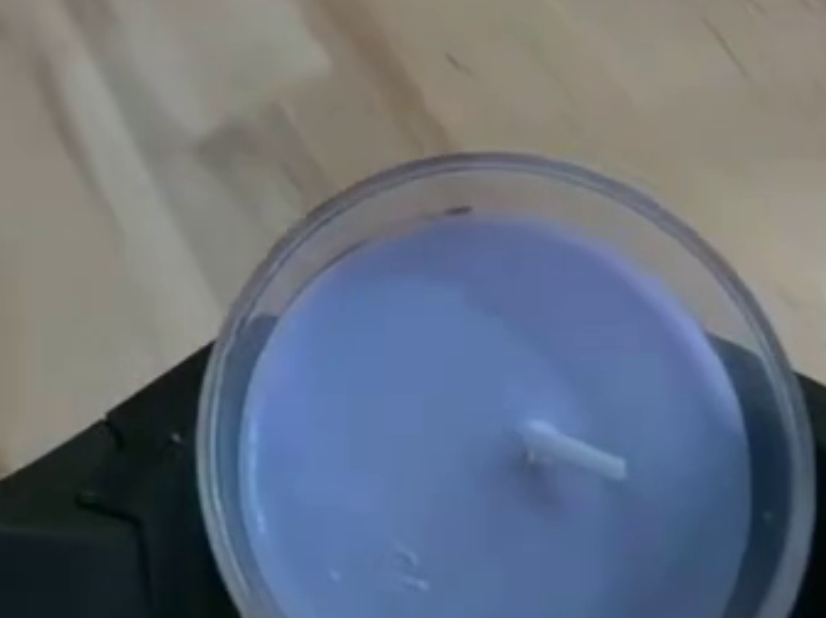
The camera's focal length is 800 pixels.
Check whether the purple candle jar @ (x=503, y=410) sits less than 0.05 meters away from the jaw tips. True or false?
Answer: True
